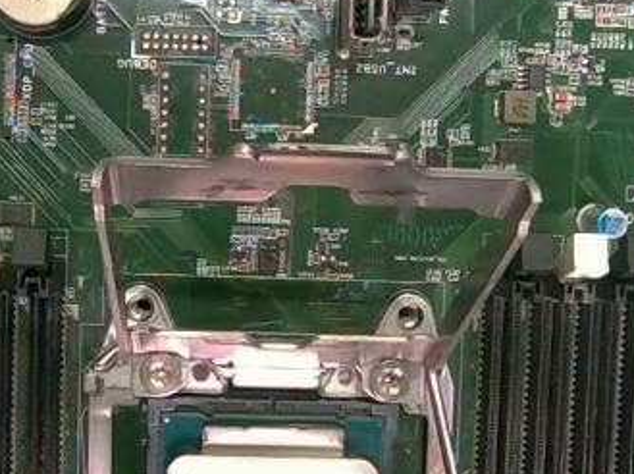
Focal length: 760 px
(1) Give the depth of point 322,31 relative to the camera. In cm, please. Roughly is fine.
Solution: about 16 centimetres
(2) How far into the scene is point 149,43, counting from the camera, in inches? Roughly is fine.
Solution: about 6 inches
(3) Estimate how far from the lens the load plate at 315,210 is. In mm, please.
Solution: about 161 millimetres
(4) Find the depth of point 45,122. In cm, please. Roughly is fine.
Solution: about 15 centimetres
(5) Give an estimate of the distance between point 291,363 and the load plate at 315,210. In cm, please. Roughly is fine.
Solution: about 3 centimetres
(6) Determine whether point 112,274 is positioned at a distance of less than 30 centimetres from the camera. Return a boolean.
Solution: true
